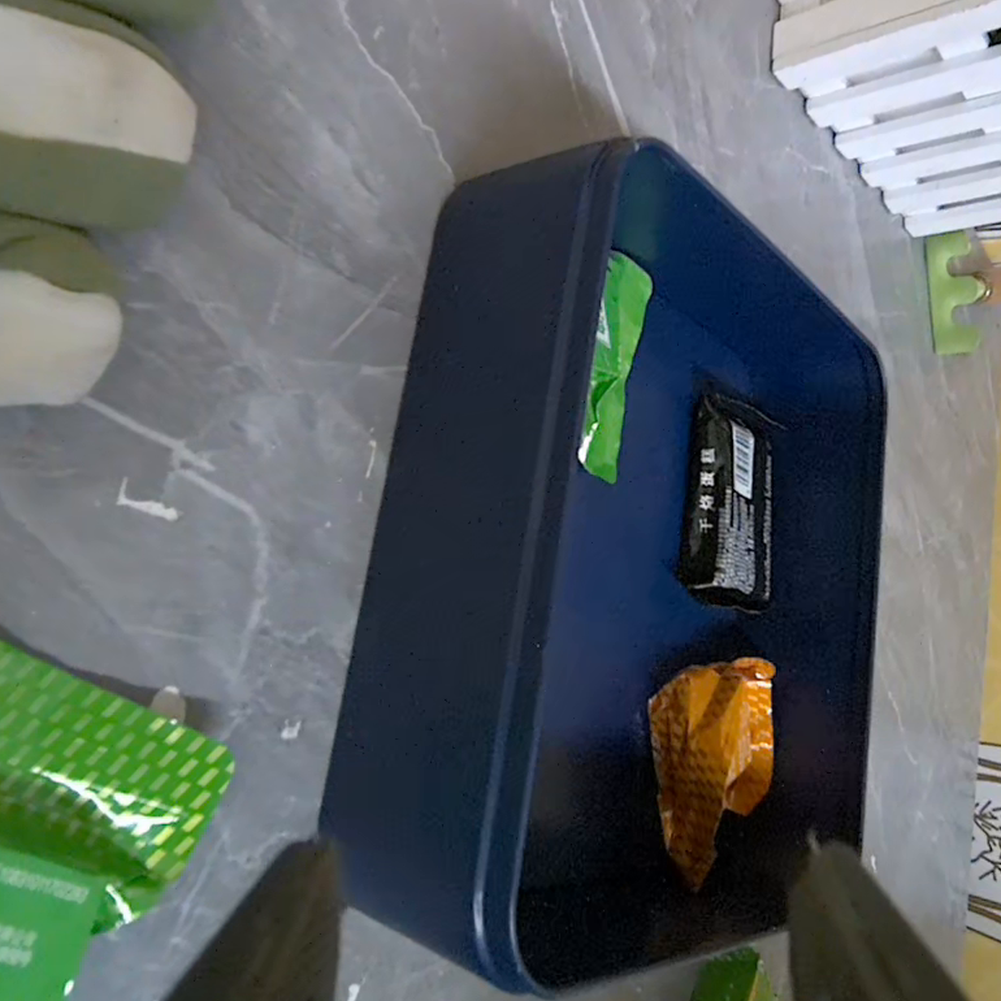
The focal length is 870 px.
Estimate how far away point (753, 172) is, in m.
0.390
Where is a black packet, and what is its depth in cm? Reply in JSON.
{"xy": [722, 567], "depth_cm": 31.9}
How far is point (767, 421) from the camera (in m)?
0.357
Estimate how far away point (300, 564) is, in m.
0.204
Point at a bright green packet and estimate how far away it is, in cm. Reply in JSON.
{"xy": [627, 334], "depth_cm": 29.3}
